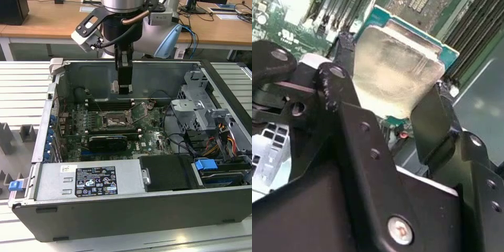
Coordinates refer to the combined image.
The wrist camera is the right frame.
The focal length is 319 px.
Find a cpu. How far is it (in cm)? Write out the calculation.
Position in the image: (395, 69)
Opposite edges: (355, 47), (429, 89)
Size in pixels = √((429 − 355)² + (89 − 47)²) = 85 px
Real size ≈ 4.0 cm
Depth = focal length × real size ÷ size in pixels = 319 × 4.0 ÷ 85 = 15.0 cm
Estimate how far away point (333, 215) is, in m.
0.066
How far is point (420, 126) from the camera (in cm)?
14.6
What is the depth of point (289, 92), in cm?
10.2
